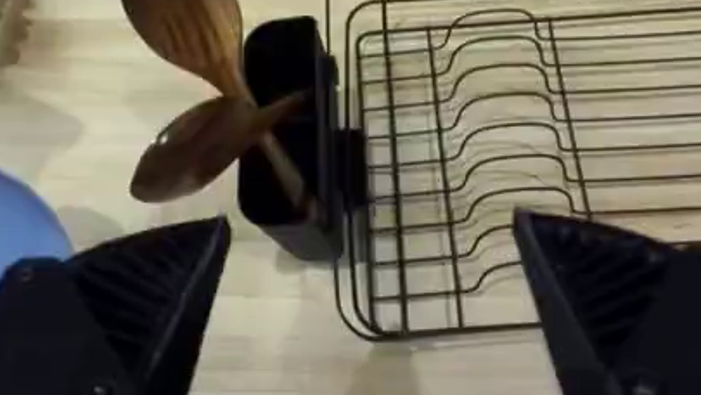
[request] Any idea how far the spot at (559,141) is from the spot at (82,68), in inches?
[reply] About 17.2 in
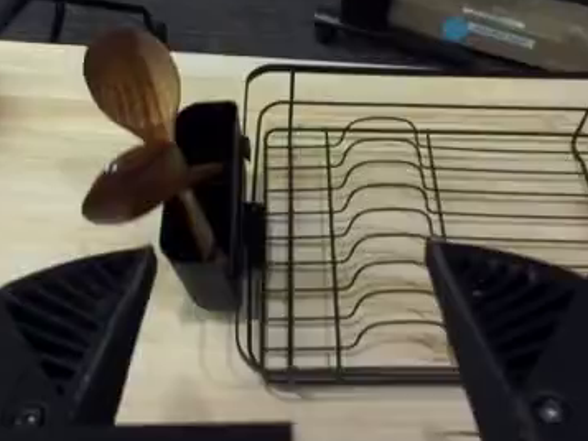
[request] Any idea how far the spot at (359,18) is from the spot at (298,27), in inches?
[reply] About 9.5 in
